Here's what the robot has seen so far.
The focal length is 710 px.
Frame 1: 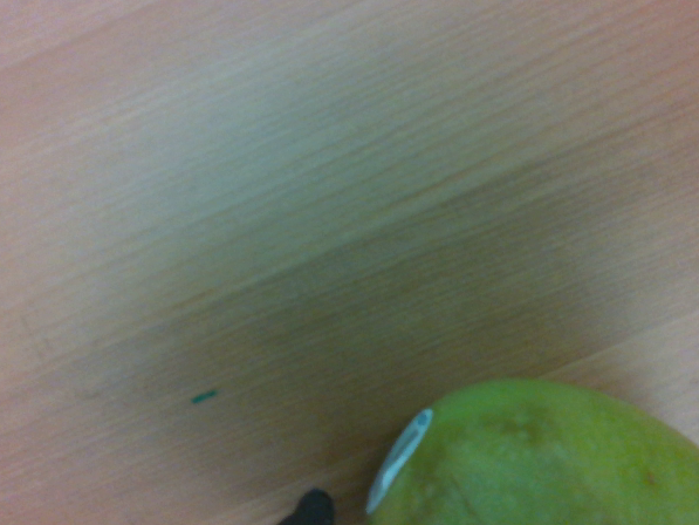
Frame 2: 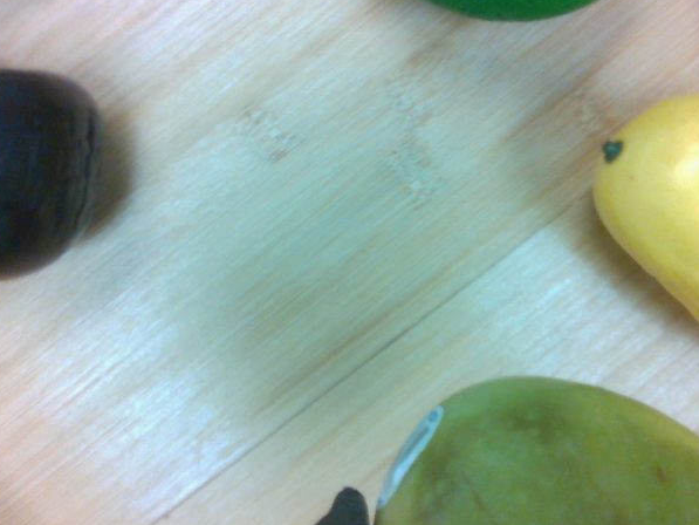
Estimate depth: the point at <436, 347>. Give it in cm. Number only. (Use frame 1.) 13.8
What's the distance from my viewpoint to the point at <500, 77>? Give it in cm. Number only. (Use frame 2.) 20.9
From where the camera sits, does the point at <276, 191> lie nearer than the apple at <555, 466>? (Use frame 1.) no
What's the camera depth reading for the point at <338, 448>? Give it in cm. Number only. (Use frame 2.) 21.0
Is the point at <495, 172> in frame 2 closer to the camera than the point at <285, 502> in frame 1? no
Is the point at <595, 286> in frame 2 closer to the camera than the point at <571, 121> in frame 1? no
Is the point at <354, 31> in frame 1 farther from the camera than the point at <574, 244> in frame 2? no
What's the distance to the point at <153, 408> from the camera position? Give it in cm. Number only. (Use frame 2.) 20.7
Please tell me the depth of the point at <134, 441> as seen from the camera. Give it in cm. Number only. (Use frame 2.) 20.6
